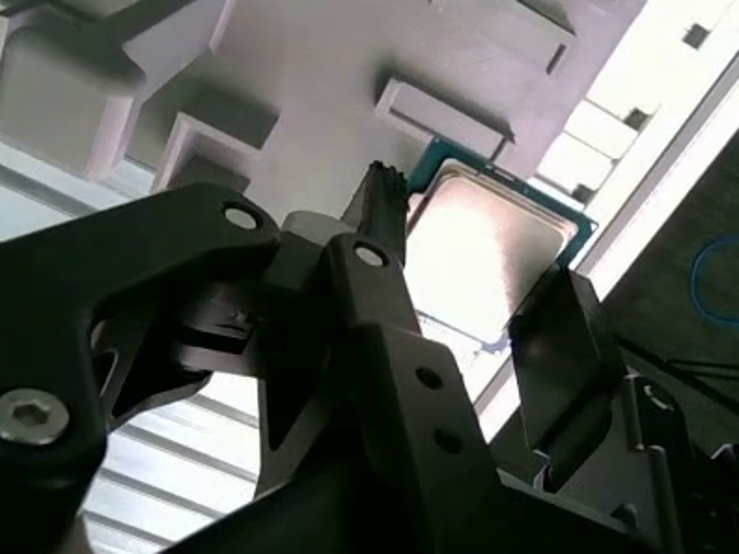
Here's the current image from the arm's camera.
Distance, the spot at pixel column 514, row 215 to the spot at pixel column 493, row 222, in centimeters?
0.4
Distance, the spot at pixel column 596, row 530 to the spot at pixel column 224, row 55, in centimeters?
26.6
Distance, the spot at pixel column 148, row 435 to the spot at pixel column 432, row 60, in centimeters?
26.4
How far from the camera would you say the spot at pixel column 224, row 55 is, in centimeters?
30.7
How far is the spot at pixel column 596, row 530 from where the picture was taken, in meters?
0.085
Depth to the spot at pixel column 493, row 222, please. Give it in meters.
0.144
